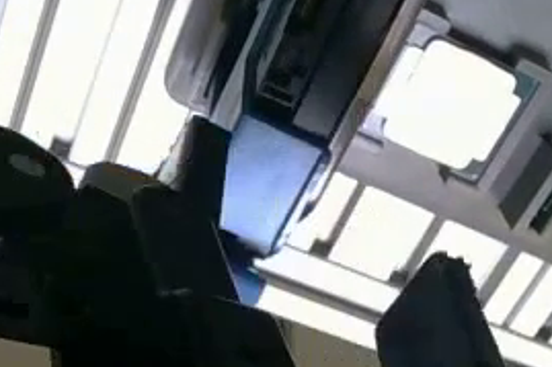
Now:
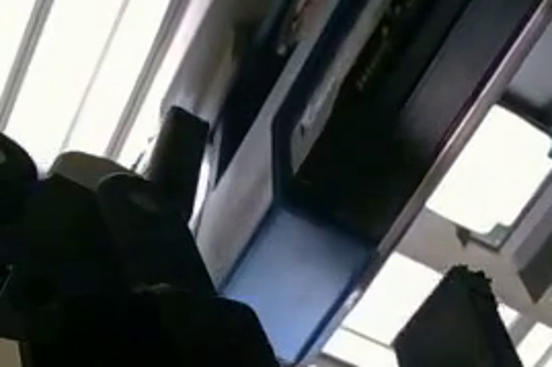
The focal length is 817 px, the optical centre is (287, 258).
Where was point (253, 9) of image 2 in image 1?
out of view
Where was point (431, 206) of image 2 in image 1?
[412, 144]
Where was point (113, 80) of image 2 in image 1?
[122, 50]
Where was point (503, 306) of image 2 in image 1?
[484, 243]
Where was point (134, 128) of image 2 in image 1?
[143, 92]
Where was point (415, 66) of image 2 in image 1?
out of view
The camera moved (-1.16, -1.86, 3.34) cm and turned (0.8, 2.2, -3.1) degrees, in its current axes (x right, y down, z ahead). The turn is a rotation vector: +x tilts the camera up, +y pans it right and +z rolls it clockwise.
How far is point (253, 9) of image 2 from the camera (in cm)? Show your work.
In image 1: out of view, so can't triangulate
Estimated depth ≈ 26.3 cm
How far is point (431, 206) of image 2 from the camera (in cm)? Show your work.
In image 1: (412, 144)
Lens distortion: small
Corrected for the turn = (412, 144) rotated by (-0.8, -2.2, 3.1) degrees = (386, 162)
Disparity in x = 386 - 431 = -45 px
Pixels from centre = 386 - 287 = 99 px
Depth = (focal length × move right - pixels from centre × move ahead) / disparity = (817 × (-1.16) - 99 × 3.34) / (-45) = (-947.72 - 330.66) / (-45) = -1278.38 / (-45) = 28.4 cm
